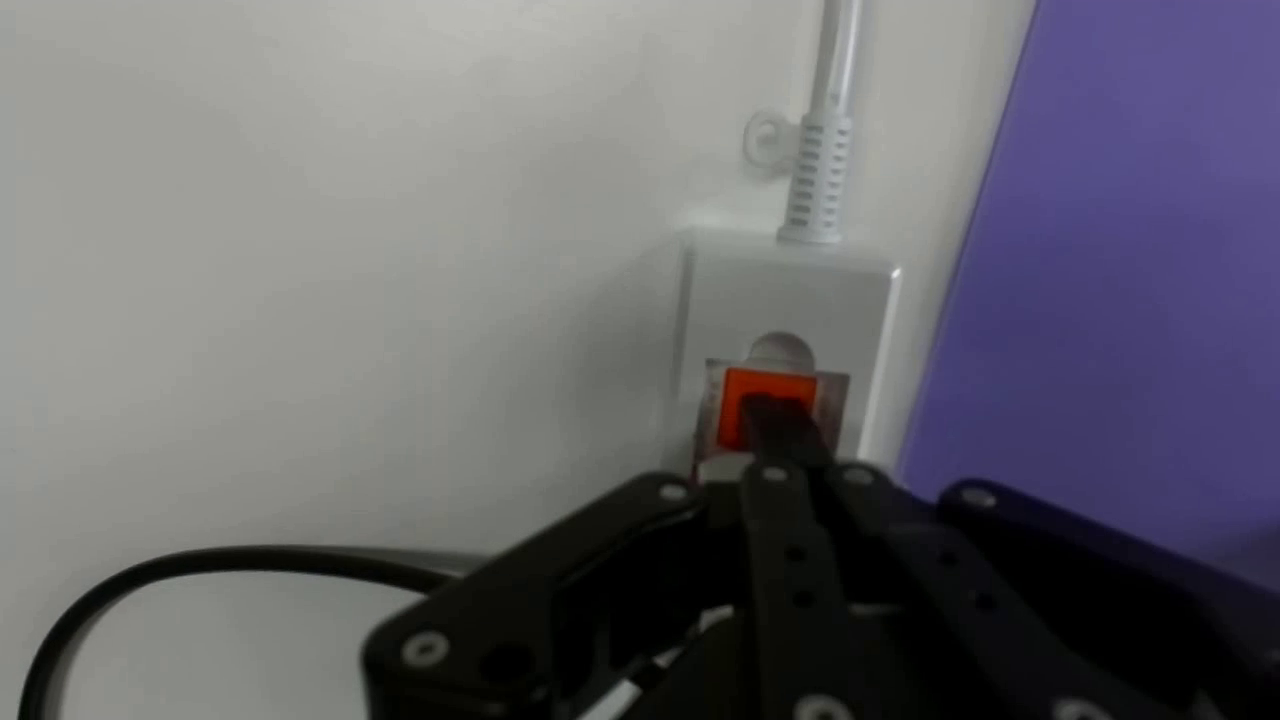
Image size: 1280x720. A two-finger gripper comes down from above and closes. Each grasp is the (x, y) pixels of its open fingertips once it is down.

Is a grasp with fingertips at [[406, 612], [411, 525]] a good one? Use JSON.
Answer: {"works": true}

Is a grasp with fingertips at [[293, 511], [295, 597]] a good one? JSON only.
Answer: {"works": false, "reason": "slips"}

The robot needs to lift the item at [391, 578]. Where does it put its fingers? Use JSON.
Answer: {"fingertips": [[398, 602], [400, 532]]}

